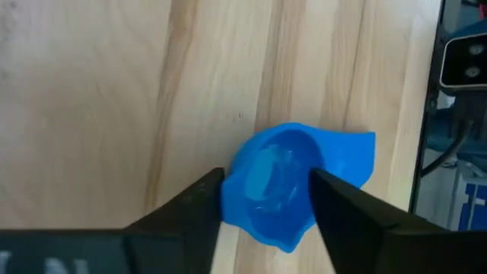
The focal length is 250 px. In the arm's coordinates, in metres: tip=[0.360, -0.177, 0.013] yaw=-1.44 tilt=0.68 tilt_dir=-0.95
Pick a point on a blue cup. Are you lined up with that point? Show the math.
Blue cup: pixel (278, 186)
Spot straight below the gripper: (262, 180)
Gap right in the image ≈ 0.009 m
Gap up in the image ≈ -0.004 m
Image right, in the arm's axes = (cos(yaw), sin(yaw)) = (cos(-1.44), sin(-1.44)) = (0.130, -0.991)
Image up, in the arm's axes = (-sin(yaw), cos(yaw)) = (0.991, 0.130)
Move = gap right × image right + gap up × image up = 0.009 × (0.130, -0.991) + (-0.004) × (0.991, 0.130) = (-0.003, -0.009) m
Goal = tip + move = (0.360, -0.177) + (-0.003, -0.009) = (0.357, -0.186) m
Length of the move = √((-0.003)² + (-0.009)²) = 0.009 m
Lined up (within 0.02 m)? 0.009 < 0.02, so yes
